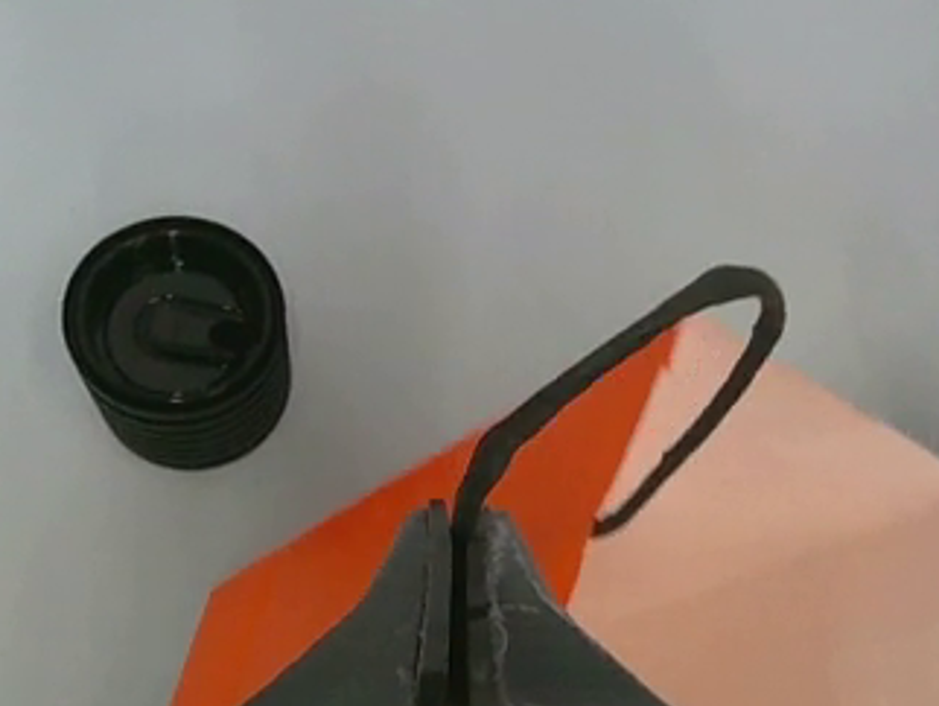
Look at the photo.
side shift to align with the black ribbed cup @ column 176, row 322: Left: 13 cm.
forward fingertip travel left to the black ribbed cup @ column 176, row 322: 26 cm.
